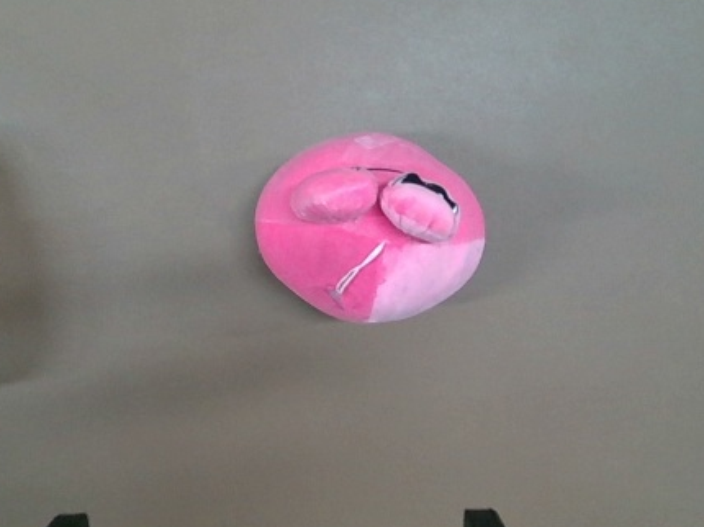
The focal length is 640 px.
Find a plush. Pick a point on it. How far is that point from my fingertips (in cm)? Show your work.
Where the fingertips would meet: at (278, 523), depth ≈ 16.4 cm
Plush: at (369, 225), depth ≈ 44.9 cm
Forward = object depth - fingertip depth = 44.9 - 16.4 = 28.5 cm
Right of the fingertips ≈ 4.6 cm
Down from the fingertips ≈ -10.7 cm
Total distance = √(forward² + right² + down²) = √(28.5² + 4.6² + (-10.7)²) = 30.8 cm
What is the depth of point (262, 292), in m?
0.620
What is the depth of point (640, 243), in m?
0.588
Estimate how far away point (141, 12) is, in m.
0.568
